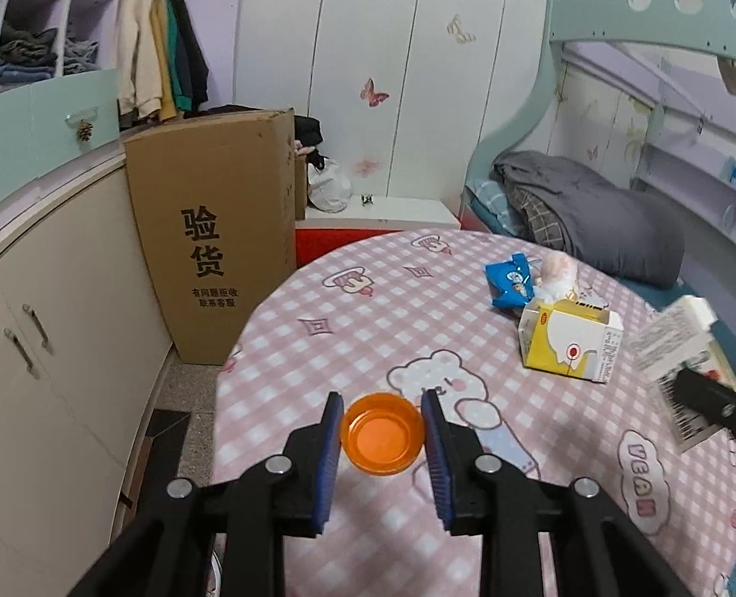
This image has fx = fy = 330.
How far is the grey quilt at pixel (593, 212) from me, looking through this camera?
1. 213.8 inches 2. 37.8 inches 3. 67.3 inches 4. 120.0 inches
2
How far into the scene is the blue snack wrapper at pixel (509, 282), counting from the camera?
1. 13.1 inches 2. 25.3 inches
1
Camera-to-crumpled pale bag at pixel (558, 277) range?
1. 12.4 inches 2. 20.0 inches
1
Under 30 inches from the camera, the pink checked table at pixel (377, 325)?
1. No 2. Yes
2
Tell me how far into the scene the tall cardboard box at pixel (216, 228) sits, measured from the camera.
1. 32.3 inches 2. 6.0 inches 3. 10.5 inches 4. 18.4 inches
1
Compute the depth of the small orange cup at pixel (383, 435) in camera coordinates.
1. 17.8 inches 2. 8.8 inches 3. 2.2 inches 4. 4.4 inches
4
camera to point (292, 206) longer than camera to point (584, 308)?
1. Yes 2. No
1
